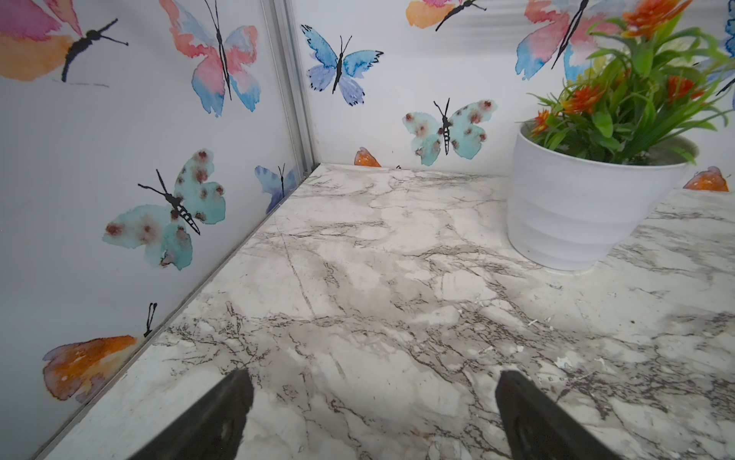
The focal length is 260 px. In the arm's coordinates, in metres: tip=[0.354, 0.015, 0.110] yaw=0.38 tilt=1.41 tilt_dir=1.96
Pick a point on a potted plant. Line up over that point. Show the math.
Potted plant: pixel (603, 154)
Where the gripper would land: below the picture
Gap right in the picture ≈ 0.180 m
Gap up in the picture ≈ 0.149 m
Picture right, in the arm's axes = (cos(yaw), sin(yaw)) = (cos(0.38), sin(0.38)) = (0.929, 0.371)
Picture up, in the arm's axes = (-sin(yaw), cos(yaw)) = (-0.371, 0.929)
Move = gap right · picture right + gap up · picture up = 0.180 · (0.929, 0.371) + 0.149 · (-0.371, 0.929) = (0.112, 0.205) m
New position = tip + move = (0.354, 0.015) + (0.112, 0.205) = (0.466, 0.220) m
Distance to move = √(0.112² + 0.205²) = 0.234 m
Lined up already (within 0.02 m)? 0.234 ≥ 0.02, so no
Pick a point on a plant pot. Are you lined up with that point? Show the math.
Plant pot: pixel (578, 203)
Where the gripper would land: below the picture
Gap right in the picture ≈ 0.171 m
Gap up in the picture ≈ 0.140 m
Picture right, in the arm's axes = (cos(yaw), sin(yaw)) = (cos(0.38), sin(0.38)) = (0.929, 0.371)
Picture up, in the arm's axes = (-sin(yaw), cos(yaw)) = (-0.371, 0.929)
Move = gap right · picture right + gap up · picture up = 0.171 · (0.929, 0.371) + 0.140 · (-0.371, 0.929) = (0.107, 0.194) m
New position = tip + move = (0.354, 0.015) + (0.107, 0.194) = (0.461, 0.209) m
Distance to move = √(0.107² + 0.194²) = 0.222 m
Lined up (within 0.02 m)? 0.222 ≥ 0.02, so no
